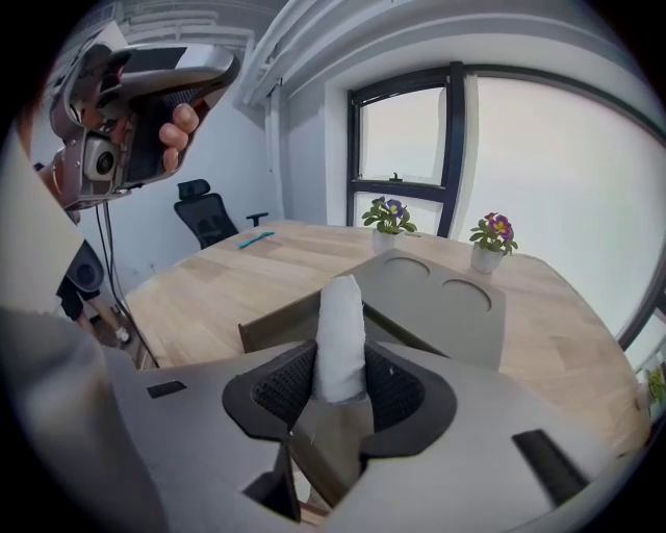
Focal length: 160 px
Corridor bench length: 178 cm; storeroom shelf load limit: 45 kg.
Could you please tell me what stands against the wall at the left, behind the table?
It is a black office chair with a headrest.
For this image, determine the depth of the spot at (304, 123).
118.3 cm.
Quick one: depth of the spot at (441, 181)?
85.4 cm.
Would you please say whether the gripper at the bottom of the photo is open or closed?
Partly open, holding something
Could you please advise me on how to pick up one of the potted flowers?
Please grip it gently by its white pot, keeping it upright and avoiding the petals and leaves.
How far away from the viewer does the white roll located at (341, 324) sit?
10.6 cm.
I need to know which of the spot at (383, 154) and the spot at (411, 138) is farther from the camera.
The spot at (383, 154).
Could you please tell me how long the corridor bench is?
The corridor bench is 178 cm long.
